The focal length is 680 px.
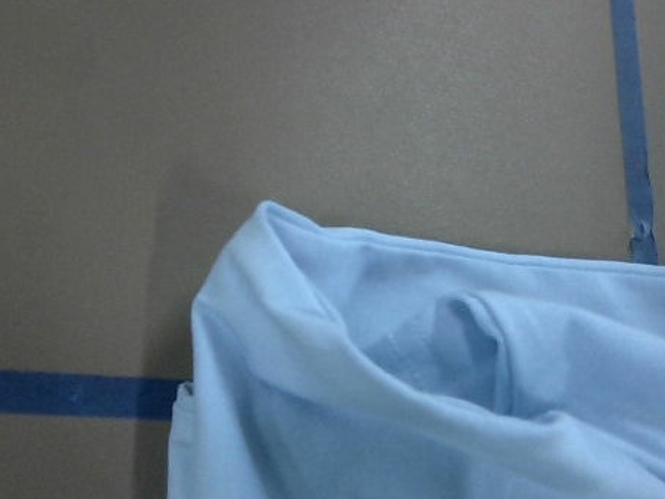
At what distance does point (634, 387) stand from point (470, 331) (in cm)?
5.3

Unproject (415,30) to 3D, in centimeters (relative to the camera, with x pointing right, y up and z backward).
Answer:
(2.6, 6.9, -22.0)

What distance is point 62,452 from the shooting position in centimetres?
16.0

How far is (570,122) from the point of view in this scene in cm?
22.6

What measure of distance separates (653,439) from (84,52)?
19.2cm

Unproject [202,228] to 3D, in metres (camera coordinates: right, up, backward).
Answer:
(-0.035, 0.005, -0.183)

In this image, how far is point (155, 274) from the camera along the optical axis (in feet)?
0.580

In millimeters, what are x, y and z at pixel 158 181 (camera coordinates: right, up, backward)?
(-46, 18, -184)

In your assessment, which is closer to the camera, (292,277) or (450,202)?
(292,277)

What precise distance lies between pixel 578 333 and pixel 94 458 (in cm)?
13.3

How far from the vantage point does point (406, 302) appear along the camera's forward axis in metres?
0.187

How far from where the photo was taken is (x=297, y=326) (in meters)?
0.165

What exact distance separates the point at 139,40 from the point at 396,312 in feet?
0.341

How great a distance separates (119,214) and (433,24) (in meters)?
0.116

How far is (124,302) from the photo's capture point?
6.80 inches

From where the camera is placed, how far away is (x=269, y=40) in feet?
0.673

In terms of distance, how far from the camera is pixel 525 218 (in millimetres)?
210

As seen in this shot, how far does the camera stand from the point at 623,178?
8.85 inches

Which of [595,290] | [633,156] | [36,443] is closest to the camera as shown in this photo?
[36,443]

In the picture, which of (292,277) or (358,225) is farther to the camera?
(358,225)

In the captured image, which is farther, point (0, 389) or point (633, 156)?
point (633, 156)

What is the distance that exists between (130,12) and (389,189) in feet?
0.289

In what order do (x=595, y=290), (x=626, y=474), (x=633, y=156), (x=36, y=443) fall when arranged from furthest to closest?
(x=633, y=156) → (x=595, y=290) → (x=626, y=474) → (x=36, y=443)
